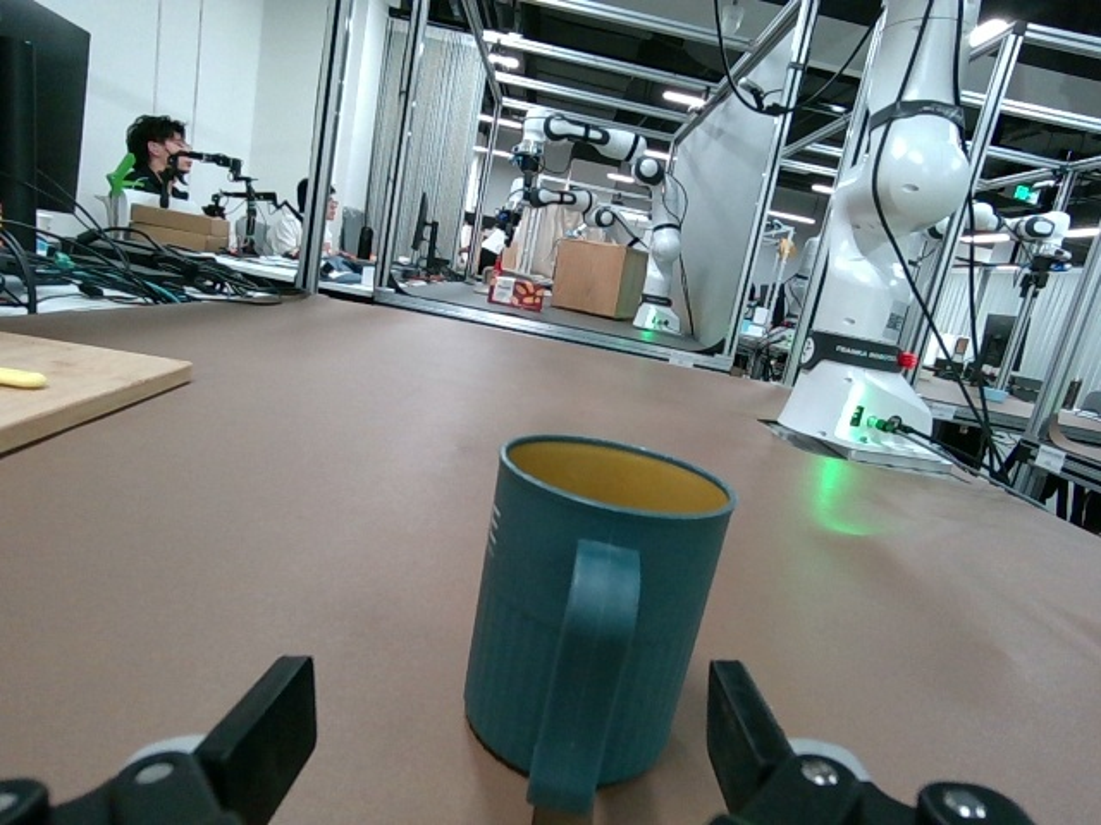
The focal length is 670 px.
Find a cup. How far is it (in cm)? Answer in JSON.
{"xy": [606, 528], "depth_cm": 18.5}
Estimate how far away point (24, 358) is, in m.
0.506
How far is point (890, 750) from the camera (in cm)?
25.5
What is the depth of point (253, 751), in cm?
12.0
